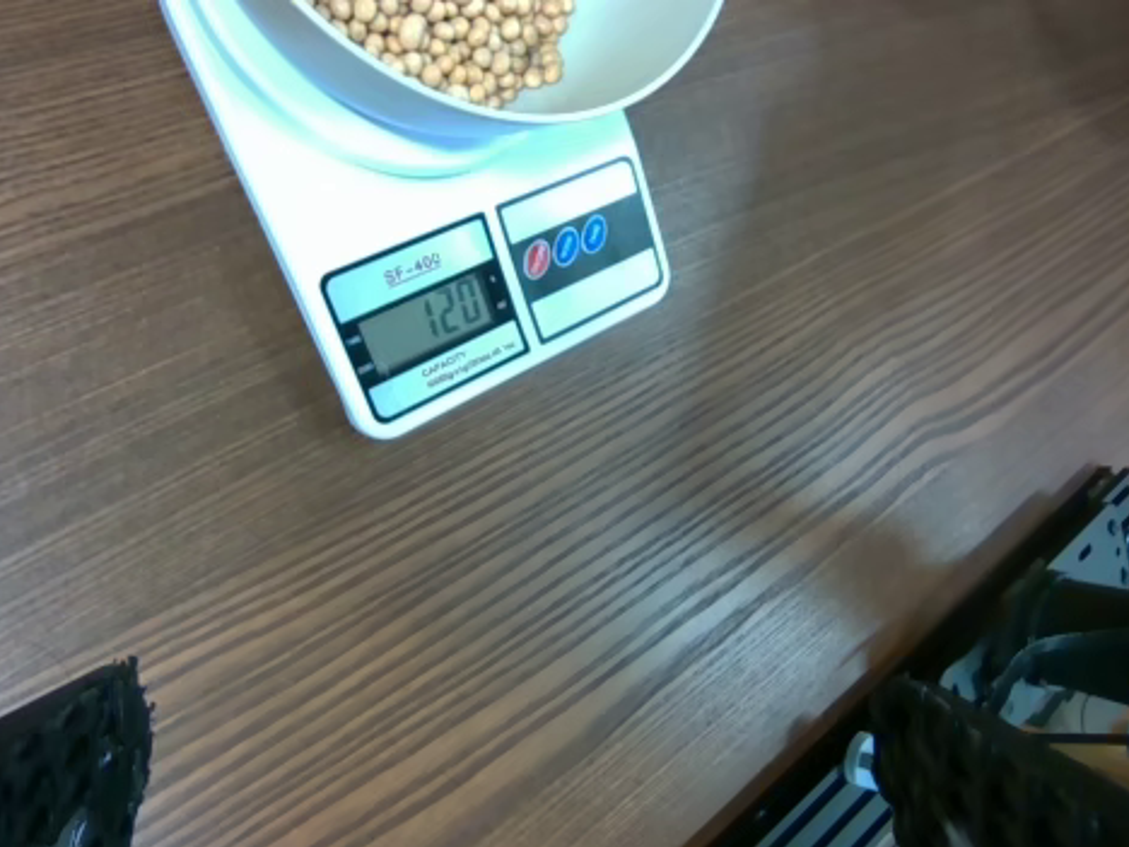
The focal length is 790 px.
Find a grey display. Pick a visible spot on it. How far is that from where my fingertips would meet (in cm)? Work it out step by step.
Where the fingertips would meet: at (523, 714), depth: about 9.5 cm
Grey display: at (445, 314), depth: about 28.1 cm
Ahead = object depth - fingertip depth = 28.1 - 9.5 = 18.6 cm
Right of the fingertips: about -3.0 cm
Down from the fingertips: about -7.7 cm
Distance = sqrt(ahead^2 + right^2 + down^2) = sqrt(18.6^2 + (-3.0)^2 + (-7.7)^2) = 20.4 cm
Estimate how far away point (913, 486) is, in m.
0.441
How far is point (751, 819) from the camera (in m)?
0.381
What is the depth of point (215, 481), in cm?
26.3
